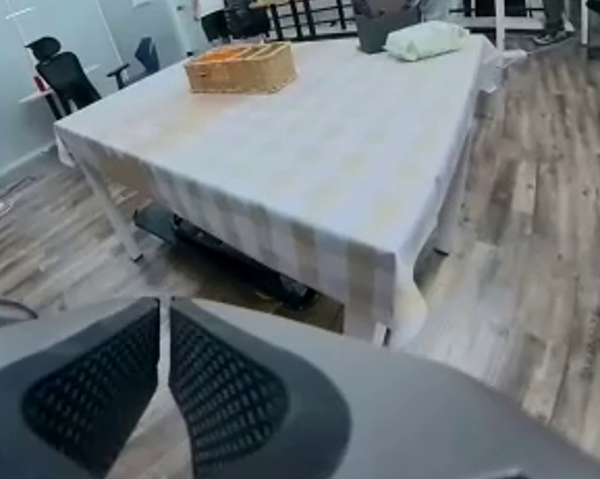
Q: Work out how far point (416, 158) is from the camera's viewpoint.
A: 0.422 meters
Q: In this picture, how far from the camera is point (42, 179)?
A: 2.235 meters
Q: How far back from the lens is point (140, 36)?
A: 3.217 meters
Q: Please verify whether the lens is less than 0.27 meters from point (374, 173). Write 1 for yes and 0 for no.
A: 0
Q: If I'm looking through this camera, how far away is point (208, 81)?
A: 0.752 meters
